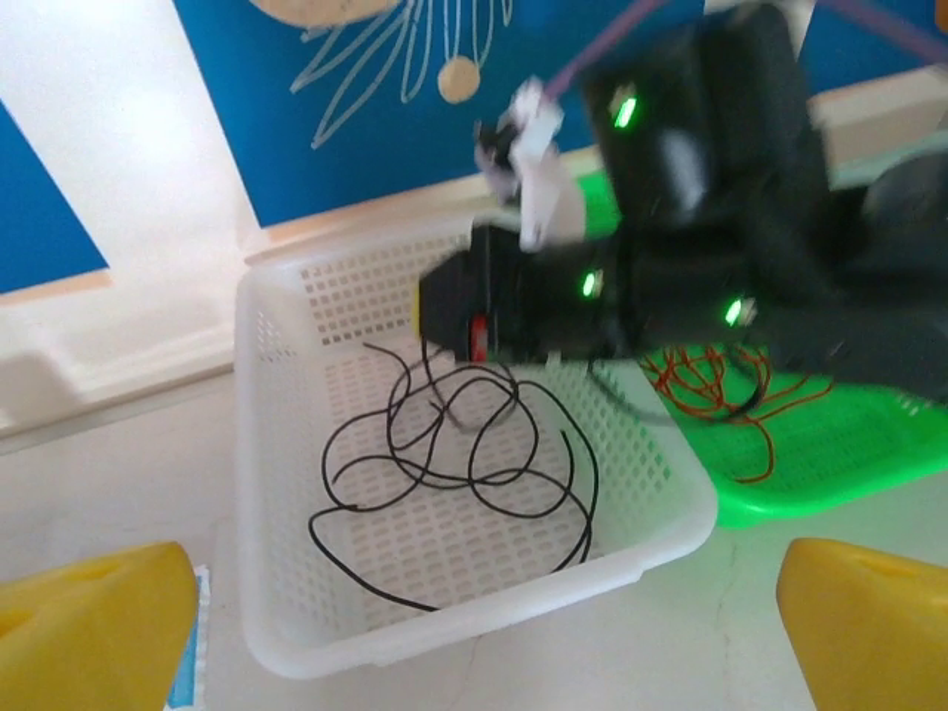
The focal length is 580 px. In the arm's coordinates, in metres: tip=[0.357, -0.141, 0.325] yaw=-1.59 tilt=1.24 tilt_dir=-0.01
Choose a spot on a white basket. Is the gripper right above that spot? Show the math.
White basket: pixel (436, 548)
Where the gripper would land: below the picture
Offset right in the picture ≈ -0.047 m
Offset up in the picture ≈ 0.158 m
Picture right, in the arm's axes = (cos(yaw), sin(yaw)) = (cos(-1.59), sin(-1.59)) = (-0.019, -1.000)
Picture up, in the arm's axes = (-sin(yaw), cos(yaw)) = (1.000, -0.019)
Move = offset right × picture right + offset up × picture up = -0.047 × (-0.019, -1.000) + 0.158 × (1.000, -0.019) = (0.159, 0.044) m
Goal = tip + move = (0.357, -0.141) + (0.159, 0.044) = (0.516, -0.097) m
Distance to move = √(0.159² + 0.044²) = 0.165 m
Lined up (within 0.02 m)? 0.165 ≥ 0.02, so no
